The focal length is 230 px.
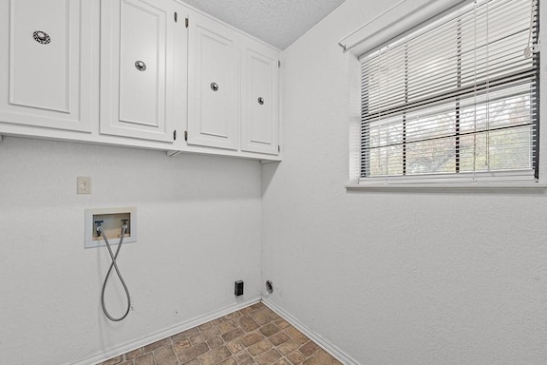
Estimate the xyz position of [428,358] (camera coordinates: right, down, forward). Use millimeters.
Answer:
(792, 907, 1187)

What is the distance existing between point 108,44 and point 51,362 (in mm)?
1957

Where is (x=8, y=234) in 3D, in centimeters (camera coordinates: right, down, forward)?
(-152, 30, 119)

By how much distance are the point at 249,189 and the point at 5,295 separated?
176cm

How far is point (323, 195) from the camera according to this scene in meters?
1.73

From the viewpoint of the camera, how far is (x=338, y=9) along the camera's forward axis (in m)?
1.67

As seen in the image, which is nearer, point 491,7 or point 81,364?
point 491,7

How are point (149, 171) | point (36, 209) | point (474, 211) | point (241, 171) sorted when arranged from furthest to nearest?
point (241, 171)
point (149, 171)
point (36, 209)
point (474, 211)

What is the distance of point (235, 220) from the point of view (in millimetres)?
2157

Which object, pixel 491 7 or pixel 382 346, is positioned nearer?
pixel 491 7

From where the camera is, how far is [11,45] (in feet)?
3.34

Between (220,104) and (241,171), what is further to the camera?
(241,171)

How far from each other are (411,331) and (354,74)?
5.24ft

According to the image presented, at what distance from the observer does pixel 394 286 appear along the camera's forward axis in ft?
4.36

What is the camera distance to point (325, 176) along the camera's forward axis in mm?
1720

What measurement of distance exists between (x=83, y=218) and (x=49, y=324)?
665 millimetres

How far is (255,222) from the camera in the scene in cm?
230

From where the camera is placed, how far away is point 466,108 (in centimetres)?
117

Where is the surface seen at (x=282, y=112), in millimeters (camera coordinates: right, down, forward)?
(73, -644, 2112)

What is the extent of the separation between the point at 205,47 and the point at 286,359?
231cm

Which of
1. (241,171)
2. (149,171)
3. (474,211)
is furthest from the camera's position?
(241,171)

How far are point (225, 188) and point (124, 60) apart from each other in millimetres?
1190

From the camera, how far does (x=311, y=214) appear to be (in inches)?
71.7
